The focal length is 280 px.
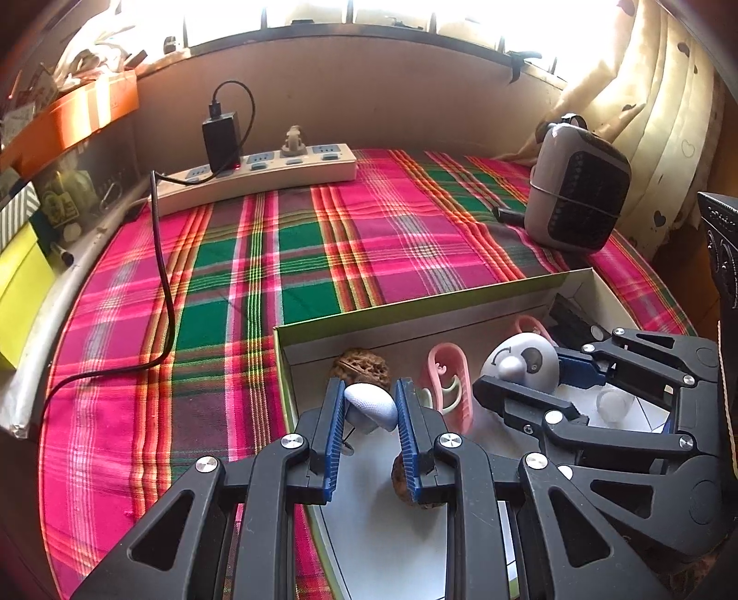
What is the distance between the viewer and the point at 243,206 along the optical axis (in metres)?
0.26

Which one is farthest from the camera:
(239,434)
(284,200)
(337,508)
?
(284,200)

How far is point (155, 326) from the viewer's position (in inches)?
6.29

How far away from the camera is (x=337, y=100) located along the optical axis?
0.37m

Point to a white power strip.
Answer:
(258,173)

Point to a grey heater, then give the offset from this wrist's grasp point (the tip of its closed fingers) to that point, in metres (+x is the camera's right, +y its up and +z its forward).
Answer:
(577, 203), offset (0.198, 0.139, 0.071)

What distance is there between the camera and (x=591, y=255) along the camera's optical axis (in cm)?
26.0

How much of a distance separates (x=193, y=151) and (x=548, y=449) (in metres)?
0.57

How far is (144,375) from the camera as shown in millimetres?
137

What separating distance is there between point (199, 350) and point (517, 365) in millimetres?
179

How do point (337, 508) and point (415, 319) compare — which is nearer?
point (337, 508)

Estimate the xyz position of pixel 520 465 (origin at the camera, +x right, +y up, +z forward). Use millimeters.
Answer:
(43, -43, 64)

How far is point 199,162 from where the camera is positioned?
0.39 m

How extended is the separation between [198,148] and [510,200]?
0.50 meters

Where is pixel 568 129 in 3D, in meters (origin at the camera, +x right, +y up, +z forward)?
(0.178, 0.164, 0.165)

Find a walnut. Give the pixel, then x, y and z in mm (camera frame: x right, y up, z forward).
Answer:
(362, 365), at (-3, -24, 130)

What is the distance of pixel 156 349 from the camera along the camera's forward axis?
0.489ft

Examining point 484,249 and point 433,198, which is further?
point 433,198

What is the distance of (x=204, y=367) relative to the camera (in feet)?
0.48

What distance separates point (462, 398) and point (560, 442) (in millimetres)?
57
